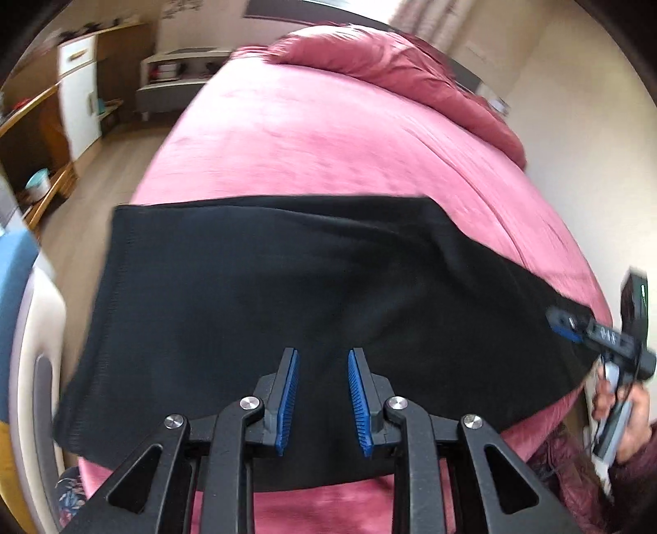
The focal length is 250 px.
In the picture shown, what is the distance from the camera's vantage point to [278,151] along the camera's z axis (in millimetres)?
296

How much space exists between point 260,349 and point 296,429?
0.188 feet

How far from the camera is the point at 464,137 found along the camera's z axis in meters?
0.770

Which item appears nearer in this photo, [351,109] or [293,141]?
[293,141]

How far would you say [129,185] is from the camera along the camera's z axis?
0.759 m

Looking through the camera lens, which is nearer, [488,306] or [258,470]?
[258,470]

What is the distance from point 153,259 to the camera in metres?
0.167

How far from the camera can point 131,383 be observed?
0.118 metres

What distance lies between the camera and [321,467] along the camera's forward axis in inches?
5.11

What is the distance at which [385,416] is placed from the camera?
0.075 metres

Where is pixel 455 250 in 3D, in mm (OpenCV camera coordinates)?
(149, -39, 253)

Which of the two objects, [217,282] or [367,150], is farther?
[367,150]

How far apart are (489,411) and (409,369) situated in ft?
0.356

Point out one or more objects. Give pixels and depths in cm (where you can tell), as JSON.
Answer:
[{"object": "white cabinet", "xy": [78, 95]}, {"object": "pink bed", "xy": [329, 144], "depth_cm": 33.6}, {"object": "wood floor", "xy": [103, 181]}, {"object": "rumpled pink duvet", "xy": [390, 62]}]

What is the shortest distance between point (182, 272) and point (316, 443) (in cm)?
15.5

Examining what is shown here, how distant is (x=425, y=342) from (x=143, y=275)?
0.235 meters

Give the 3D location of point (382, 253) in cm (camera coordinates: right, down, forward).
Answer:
(5.4, -3.0, 22.6)

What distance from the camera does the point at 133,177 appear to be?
0.784 m
